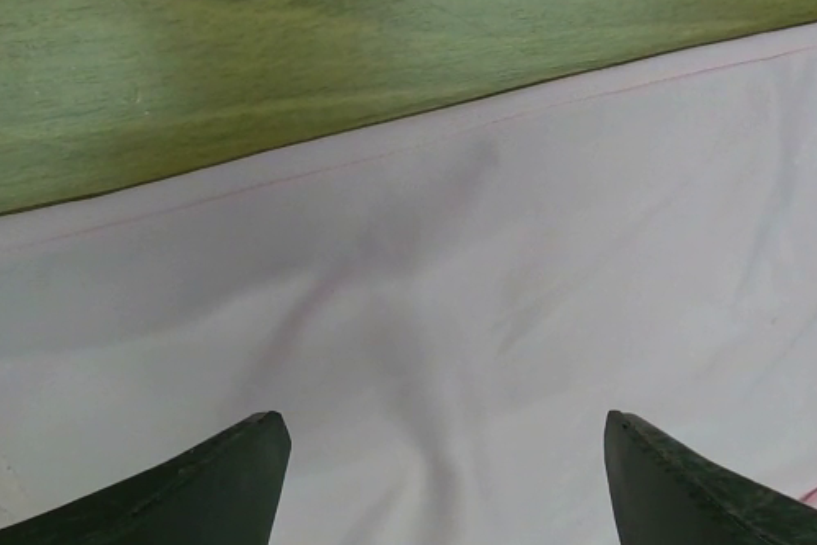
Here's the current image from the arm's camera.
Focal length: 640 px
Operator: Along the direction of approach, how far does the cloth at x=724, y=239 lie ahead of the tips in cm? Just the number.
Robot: 10.0
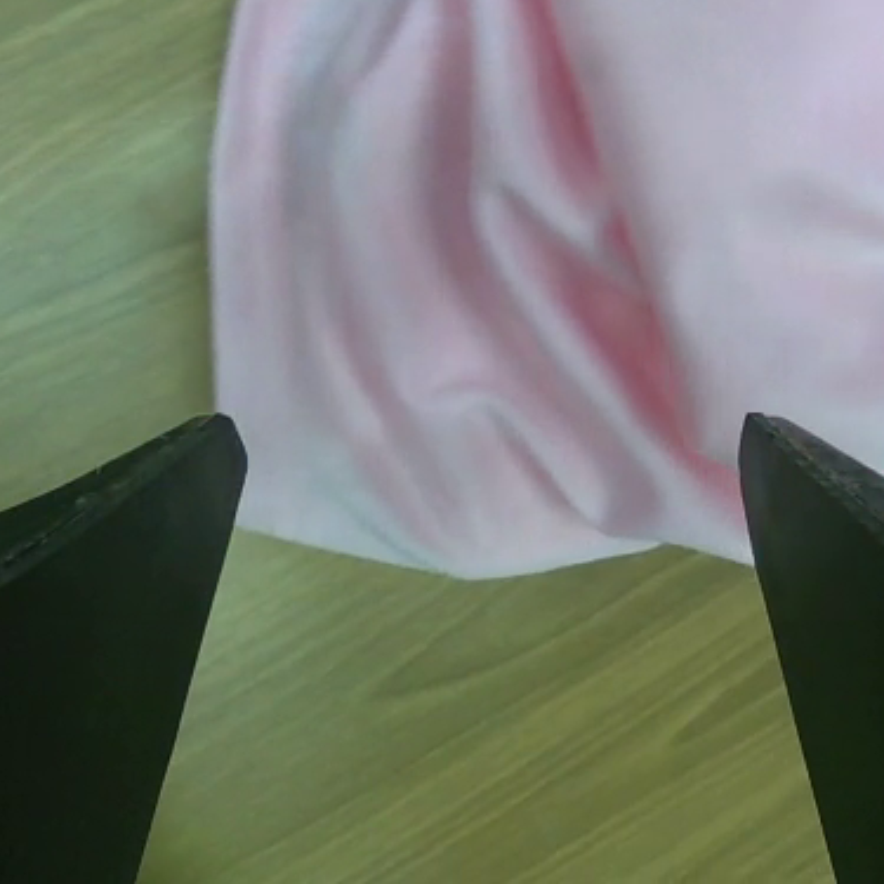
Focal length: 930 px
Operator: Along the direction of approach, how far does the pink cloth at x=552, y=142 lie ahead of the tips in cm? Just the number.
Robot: 9.8
